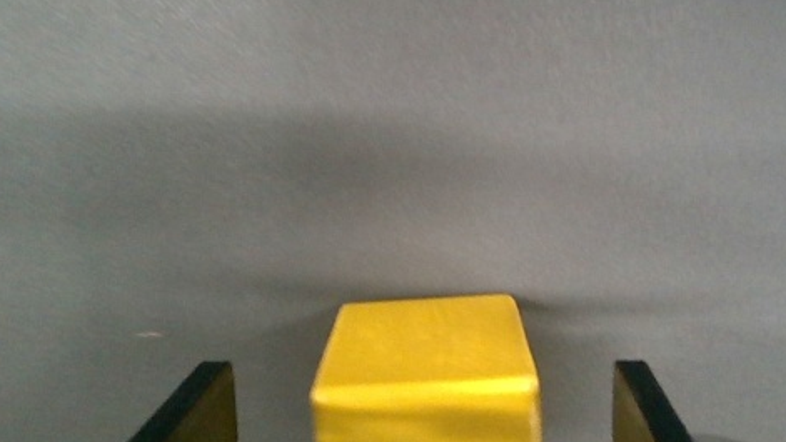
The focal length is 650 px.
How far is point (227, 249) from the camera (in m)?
0.178
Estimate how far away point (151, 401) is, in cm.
18.3
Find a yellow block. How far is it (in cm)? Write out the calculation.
Location: (424, 391)
Opposite edges: (315, 431), (539, 423)
Size in the image = √((539 - 315)² + (431 - 423)²) = 224 px
Actual size ≈ 4.8 cm
Depth = focal length × actual size / size in the image = 650 × 4.8 / 224 = 13.9 cm
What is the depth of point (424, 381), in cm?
13.8
